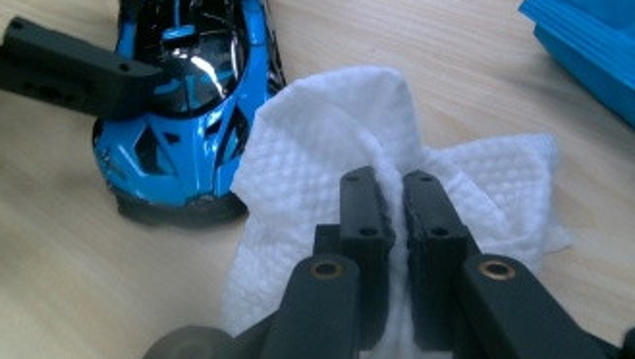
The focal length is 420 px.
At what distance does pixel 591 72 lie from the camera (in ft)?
0.460

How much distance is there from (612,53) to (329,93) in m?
0.105

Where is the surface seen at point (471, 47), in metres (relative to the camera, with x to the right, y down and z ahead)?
(0.069, -0.059, 0.181)

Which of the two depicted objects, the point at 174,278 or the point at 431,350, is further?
the point at 174,278

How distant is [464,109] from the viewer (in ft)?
0.529

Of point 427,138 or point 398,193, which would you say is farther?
point 427,138

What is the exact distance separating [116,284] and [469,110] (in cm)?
14.0

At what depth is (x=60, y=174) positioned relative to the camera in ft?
0.557

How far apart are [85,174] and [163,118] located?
1.85 inches

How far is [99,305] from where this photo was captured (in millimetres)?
136

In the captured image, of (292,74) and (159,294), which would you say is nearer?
(159,294)

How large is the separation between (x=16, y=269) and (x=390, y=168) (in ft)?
0.442

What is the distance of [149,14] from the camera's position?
173 millimetres

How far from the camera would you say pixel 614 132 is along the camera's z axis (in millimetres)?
145

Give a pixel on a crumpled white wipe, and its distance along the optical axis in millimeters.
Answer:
(327, 139), 93 millimeters

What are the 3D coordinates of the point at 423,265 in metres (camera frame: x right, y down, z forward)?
(0.018, 0.014, 0.069)

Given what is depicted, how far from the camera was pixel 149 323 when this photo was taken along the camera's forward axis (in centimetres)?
13.1

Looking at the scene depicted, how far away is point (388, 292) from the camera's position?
0.258 feet
